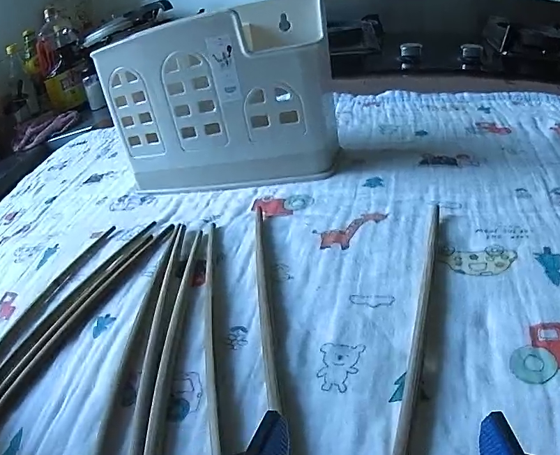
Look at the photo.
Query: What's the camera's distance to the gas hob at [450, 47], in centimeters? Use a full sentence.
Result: Looking through the camera, the gas hob at [450, 47] is about 80.6 centimetres away.
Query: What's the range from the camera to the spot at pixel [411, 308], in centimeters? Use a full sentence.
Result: The spot at pixel [411, 308] has a depth from the camera of 19.9 centimetres.
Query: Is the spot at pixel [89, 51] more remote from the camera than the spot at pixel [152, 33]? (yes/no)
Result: yes
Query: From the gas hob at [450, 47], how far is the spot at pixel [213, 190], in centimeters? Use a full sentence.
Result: distance from the gas hob at [450, 47] to the spot at pixel [213, 190] is roughly 69.5 centimetres
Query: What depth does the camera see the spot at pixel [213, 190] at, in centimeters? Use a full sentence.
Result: The range from the camera to the spot at pixel [213, 190] is 35.9 centimetres.
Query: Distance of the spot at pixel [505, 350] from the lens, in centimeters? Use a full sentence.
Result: The spot at pixel [505, 350] lies at roughly 16.4 centimetres from the camera.
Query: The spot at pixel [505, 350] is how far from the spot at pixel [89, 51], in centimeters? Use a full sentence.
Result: The spot at pixel [505, 350] lies at a distance from the spot at pixel [89, 51] of about 116.0 centimetres.
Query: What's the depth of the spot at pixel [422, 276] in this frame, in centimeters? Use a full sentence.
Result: From the look of it, the spot at pixel [422, 276] is 21.4 centimetres from the camera.
